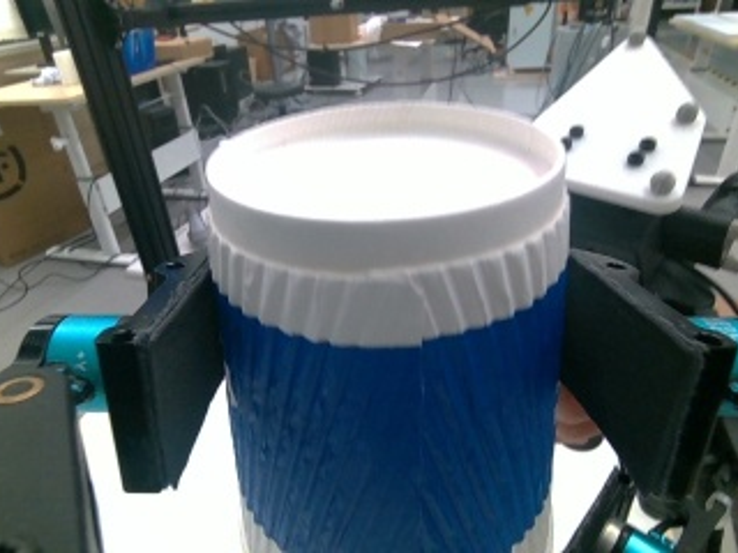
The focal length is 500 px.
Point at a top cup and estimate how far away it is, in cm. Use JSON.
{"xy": [386, 335], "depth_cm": 6.7}
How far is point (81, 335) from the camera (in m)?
0.082
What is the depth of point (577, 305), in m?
0.090
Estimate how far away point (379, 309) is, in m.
0.066
